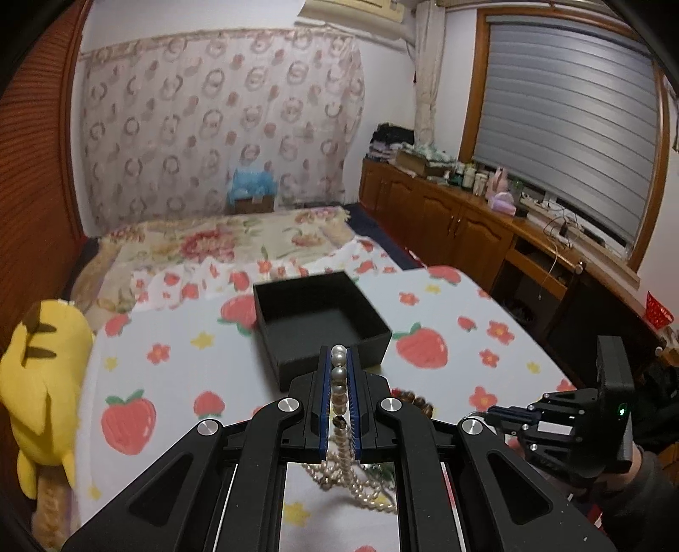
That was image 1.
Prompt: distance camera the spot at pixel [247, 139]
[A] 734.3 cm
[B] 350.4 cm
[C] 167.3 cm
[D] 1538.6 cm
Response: C

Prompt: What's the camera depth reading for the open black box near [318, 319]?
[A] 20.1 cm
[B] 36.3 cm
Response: B

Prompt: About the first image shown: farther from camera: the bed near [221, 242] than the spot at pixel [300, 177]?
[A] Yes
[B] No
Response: B

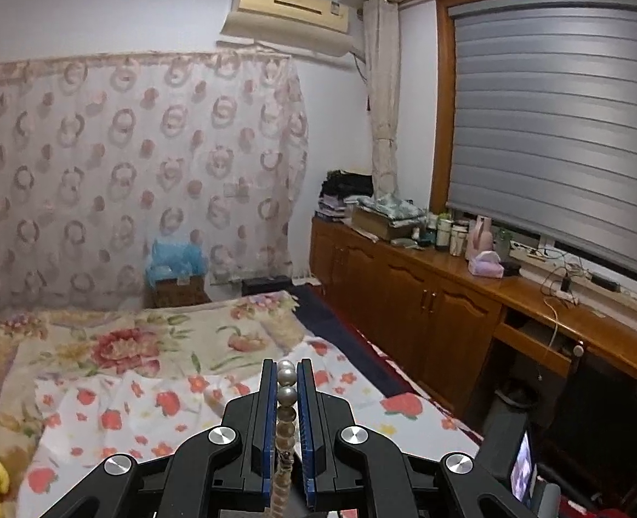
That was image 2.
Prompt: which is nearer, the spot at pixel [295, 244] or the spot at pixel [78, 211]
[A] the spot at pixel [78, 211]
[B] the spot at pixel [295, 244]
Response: A

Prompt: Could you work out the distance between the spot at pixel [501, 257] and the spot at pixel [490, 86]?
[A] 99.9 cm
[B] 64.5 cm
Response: A

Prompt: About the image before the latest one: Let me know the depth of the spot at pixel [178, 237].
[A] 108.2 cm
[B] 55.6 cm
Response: A

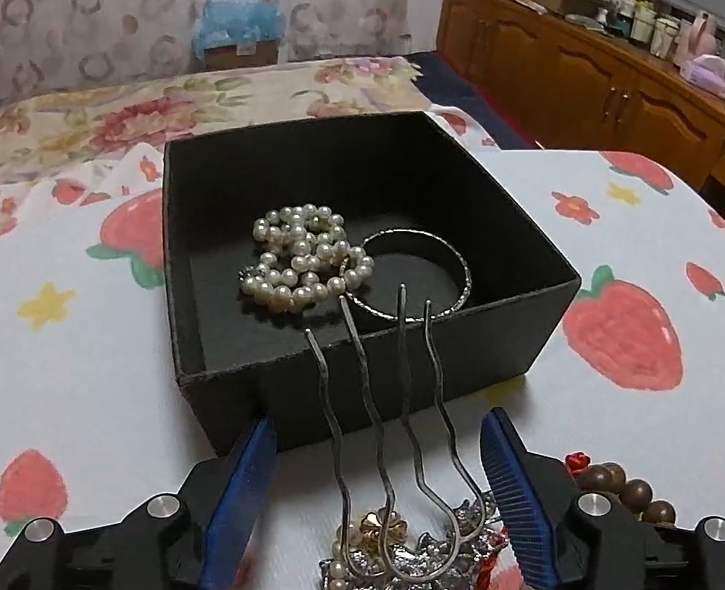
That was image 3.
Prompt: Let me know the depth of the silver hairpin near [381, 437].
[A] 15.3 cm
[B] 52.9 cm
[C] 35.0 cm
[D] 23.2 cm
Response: A

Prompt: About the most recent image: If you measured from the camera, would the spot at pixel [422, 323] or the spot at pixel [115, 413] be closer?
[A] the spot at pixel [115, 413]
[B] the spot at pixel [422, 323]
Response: B

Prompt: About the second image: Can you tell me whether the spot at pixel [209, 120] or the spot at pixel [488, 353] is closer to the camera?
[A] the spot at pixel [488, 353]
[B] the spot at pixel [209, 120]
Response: A

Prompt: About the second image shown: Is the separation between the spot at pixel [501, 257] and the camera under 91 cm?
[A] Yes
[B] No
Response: B

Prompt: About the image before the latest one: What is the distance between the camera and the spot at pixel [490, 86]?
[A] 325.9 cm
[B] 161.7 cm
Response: B

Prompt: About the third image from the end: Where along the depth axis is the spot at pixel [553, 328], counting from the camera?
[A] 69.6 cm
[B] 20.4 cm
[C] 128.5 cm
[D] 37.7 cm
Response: A

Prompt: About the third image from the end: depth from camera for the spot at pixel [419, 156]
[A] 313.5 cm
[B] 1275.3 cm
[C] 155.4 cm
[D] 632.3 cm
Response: C

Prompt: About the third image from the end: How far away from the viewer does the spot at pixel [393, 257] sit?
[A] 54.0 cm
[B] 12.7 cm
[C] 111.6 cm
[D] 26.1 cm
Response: C

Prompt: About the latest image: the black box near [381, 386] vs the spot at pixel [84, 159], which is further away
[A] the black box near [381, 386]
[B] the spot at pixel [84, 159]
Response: B

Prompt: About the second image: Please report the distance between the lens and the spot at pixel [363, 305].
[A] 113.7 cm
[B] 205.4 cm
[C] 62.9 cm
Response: B

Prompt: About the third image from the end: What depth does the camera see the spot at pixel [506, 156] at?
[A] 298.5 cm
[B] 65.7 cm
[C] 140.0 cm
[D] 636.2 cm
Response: C

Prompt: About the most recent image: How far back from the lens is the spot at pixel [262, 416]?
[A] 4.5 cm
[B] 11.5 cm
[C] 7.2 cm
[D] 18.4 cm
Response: B

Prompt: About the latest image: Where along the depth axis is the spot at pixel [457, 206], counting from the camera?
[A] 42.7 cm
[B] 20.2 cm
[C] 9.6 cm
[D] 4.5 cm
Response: B

